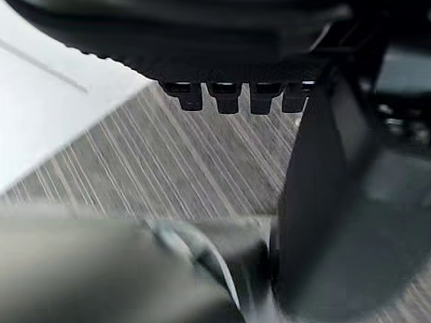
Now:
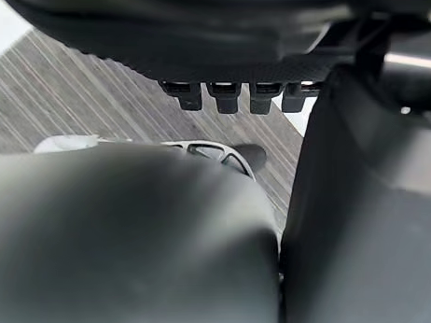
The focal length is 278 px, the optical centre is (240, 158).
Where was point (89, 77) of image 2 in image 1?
[177, 131]
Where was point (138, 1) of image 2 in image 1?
on the gripper
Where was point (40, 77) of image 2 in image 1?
[138, 129]
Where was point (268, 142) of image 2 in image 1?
hidden
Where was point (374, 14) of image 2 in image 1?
on the gripper
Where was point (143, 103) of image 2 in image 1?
[221, 157]
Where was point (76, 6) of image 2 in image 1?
on the gripper
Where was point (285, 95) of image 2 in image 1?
on the gripper
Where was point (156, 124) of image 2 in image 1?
[231, 179]
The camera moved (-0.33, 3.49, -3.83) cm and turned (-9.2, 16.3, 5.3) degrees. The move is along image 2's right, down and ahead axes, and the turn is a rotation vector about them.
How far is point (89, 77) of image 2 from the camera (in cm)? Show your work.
In image 1: (177, 131)
Lens distortion: small
Corrected for the turn = (177, 131) rotated by (9.2, -16.3, -5.3) degrees = (77, 89)
Disparity in x = 77 - 89 = -12 px
Pixels from centre = 77 - 240 = -163 px
Depth = (focal length * move right - pixels from centre * move ahead) / disparity = (278 * (-0.33) - (-163) * (-3.83)) / (-12) = (-91.74 - 624.29) / (-12) = -716.03 / (-12) = 59.7 cm
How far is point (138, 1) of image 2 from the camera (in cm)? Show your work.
In image 1: it moves with the camera, so can't triangulate
Depth: about 4.5 cm
